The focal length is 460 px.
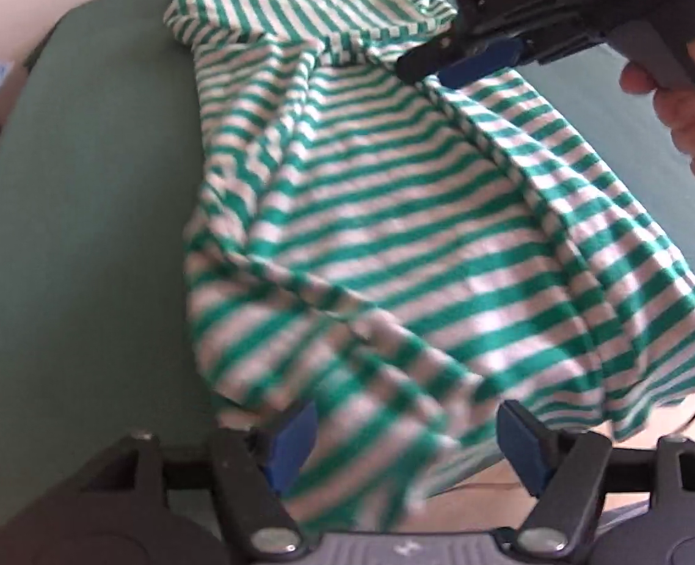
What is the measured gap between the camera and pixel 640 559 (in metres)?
0.046

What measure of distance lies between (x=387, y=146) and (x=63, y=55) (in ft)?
1.614

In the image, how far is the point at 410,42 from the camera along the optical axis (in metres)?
0.355

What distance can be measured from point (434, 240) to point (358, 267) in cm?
4.2

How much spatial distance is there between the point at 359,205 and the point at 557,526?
0.211m

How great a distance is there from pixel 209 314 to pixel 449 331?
110mm

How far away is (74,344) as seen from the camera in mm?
226

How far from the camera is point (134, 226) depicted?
26.8cm

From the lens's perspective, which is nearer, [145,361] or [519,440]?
[519,440]

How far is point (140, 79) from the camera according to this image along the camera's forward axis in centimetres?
37.4

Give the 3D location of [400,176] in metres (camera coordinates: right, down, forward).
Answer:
(0.030, -0.062, 0.264)

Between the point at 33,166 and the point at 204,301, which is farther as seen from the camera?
the point at 33,166

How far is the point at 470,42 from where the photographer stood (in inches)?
8.32

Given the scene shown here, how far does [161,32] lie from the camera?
1.432 ft

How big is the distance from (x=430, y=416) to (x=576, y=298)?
95mm

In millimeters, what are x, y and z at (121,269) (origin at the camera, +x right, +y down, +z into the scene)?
(-136, -9, 250)

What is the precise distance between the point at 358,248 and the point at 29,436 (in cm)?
21.3

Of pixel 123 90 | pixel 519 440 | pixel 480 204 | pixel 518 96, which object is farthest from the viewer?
pixel 123 90

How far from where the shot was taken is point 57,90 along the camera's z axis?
0.400m

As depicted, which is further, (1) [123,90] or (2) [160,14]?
(2) [160,14]

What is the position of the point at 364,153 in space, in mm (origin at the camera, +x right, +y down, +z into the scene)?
(9, -81, 279)

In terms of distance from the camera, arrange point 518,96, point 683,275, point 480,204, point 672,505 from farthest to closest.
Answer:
point 518,96 > point 480,204 > point 683,275 > point 672,505

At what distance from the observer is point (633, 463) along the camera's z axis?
7.8 cm
